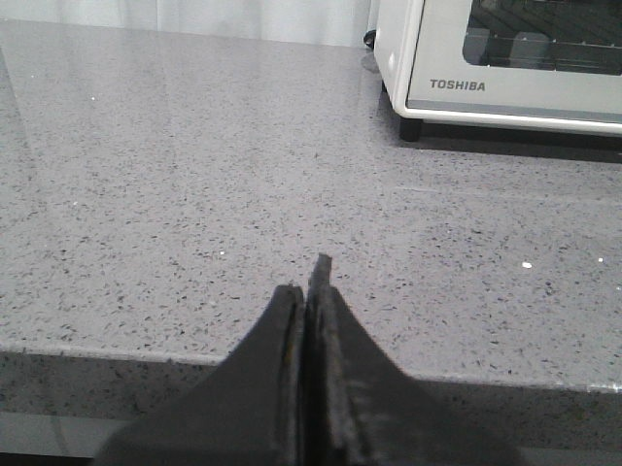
Prompt: Compute the depth of the point at x=281, y=382 in camera coordinates. Measure in centimetres. Just the number.
Response: 7.4

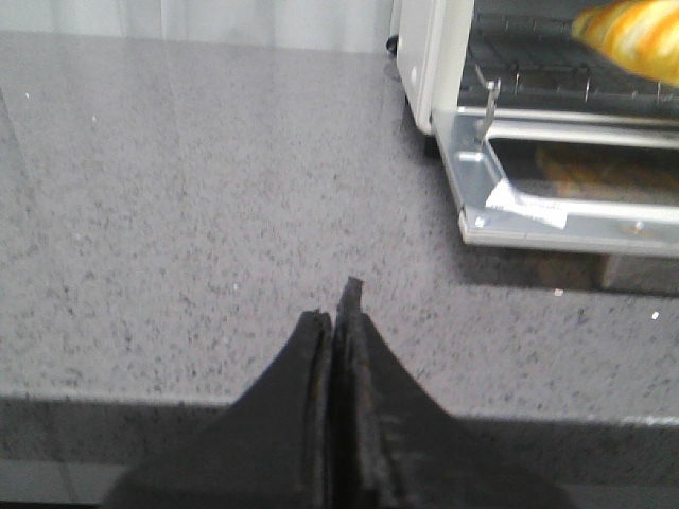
Prompt: Compute the depth of the point at x=87, y=444 in camera coordinates. Measure in centimetres. Just the number.
Response: 19.7

